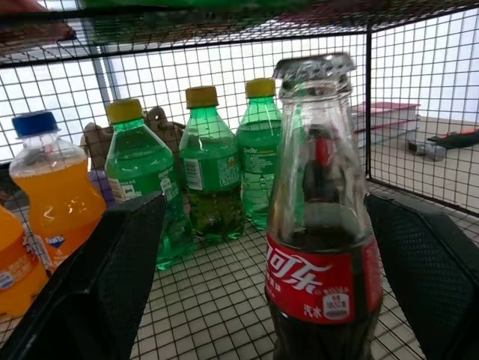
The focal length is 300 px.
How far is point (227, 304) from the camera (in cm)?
24.3
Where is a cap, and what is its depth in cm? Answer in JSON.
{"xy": [202, 97], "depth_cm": 28.0}
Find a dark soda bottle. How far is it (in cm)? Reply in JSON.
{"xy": [325, 281], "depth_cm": 11.4}
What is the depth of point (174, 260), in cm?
30.0
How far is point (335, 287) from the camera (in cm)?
11.4
